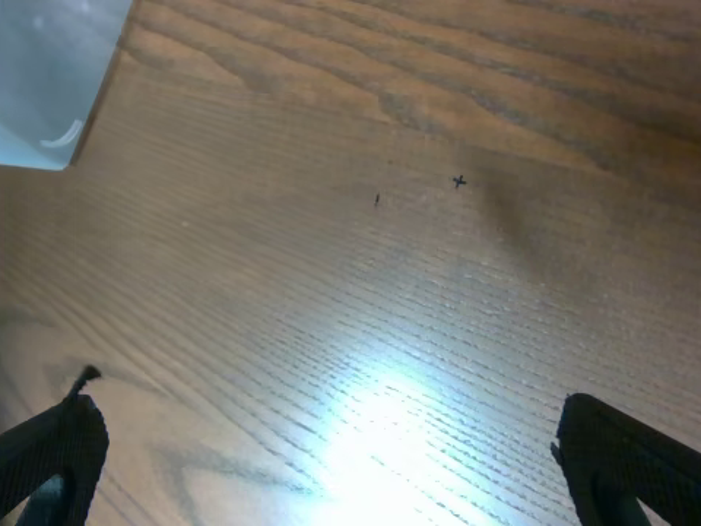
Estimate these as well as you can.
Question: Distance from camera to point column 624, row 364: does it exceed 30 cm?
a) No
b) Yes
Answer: a) No

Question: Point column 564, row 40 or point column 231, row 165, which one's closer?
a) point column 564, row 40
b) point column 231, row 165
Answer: a) point column 564, row 40

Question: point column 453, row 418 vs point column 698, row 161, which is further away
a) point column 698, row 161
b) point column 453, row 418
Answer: b) point column 453, row 418

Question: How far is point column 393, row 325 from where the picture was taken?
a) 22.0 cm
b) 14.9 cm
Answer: a) 22.0 cm

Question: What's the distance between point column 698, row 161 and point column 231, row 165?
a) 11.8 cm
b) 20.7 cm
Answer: b) 20.7 cm

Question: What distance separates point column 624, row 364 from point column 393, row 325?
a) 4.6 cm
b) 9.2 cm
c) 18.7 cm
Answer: b) 9.2 cm

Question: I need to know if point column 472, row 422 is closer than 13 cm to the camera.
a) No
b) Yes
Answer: a) No

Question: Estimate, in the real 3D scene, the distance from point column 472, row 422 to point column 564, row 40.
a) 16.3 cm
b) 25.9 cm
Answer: a) 16.3 cm

